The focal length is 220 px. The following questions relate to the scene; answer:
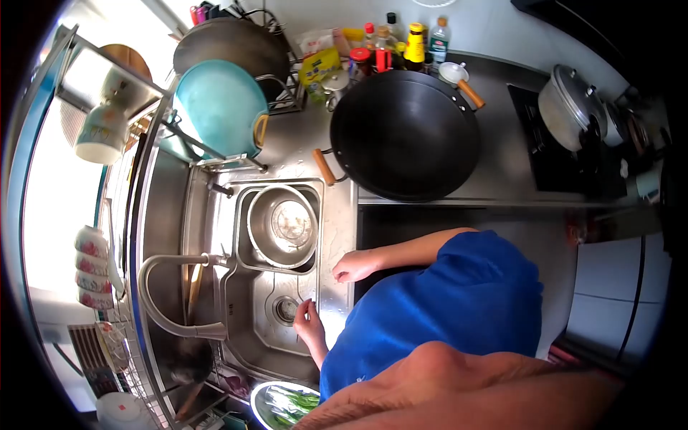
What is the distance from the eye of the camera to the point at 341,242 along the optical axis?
24.67 inches

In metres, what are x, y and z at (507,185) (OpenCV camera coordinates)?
(0.638, -0.064, 0.673)

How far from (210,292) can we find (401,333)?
724 millimetres

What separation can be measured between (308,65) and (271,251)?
0.639 meters

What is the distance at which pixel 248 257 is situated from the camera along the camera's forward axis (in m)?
0.743

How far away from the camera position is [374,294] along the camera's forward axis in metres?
0.334

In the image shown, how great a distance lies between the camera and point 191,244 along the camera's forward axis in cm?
64.1

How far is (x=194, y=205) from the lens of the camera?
661 mm

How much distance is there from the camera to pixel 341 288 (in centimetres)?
59.8

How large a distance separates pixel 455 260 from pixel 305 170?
53.4 centimetres

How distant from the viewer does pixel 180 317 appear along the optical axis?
1.716ft

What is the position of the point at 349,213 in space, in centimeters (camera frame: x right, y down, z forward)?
(2.0, 3.4, 63.6)

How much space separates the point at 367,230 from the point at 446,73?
58.7 cm

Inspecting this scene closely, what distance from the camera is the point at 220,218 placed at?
2.406 ft

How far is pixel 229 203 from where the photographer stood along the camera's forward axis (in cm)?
74.2

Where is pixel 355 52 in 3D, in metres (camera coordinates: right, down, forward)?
(0.044, -0.487, 0.596)
